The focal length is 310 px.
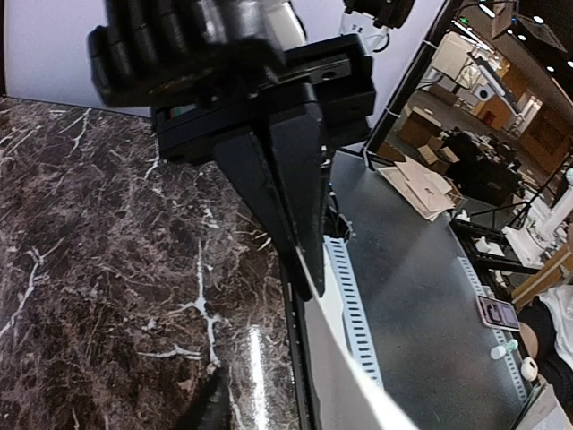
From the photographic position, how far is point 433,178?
0.888m

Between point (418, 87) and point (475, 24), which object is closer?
point (418, 87)

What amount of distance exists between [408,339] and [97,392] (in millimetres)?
428

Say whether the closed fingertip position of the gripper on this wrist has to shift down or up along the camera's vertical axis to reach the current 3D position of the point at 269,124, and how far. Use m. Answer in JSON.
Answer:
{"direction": "up", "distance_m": 0.089}

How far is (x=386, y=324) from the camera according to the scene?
0.429 meters

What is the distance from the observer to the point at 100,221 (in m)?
0.383

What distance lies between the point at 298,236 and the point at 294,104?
0.052 m

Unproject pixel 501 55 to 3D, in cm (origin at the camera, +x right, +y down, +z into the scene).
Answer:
(378.3, -273.6, 375.7)

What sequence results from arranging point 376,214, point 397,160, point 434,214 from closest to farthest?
point 376,214
point 434,214
point 397,160

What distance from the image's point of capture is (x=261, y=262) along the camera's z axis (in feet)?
1.441

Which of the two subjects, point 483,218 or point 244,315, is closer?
point 244,315

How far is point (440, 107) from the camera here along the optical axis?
13.115 feet

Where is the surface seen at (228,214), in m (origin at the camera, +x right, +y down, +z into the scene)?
(-0.080, -0.003, 0.485)

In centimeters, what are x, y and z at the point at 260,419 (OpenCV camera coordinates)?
(-1.9, 21.7, 27.9)

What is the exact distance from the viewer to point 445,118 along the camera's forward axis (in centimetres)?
365.6

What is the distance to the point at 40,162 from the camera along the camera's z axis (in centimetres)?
40.7

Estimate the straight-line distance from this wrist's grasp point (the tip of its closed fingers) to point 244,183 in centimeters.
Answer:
7.5

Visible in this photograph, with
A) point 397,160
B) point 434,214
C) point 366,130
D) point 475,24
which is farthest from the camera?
point 475,24

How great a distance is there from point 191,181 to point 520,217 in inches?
125.18

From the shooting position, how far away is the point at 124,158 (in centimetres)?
49.0

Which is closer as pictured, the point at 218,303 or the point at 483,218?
the point at 218,303

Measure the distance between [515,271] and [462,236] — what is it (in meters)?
0.246

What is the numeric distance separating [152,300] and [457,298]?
0.550m

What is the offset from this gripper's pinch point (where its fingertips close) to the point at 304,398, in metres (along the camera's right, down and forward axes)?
(0.027, 0.154, 0.218)

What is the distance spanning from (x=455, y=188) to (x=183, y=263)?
333.2cm

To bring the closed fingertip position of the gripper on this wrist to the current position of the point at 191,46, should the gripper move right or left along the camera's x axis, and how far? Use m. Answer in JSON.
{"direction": "left", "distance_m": 0.017}

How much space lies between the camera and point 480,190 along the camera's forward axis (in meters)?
3.039
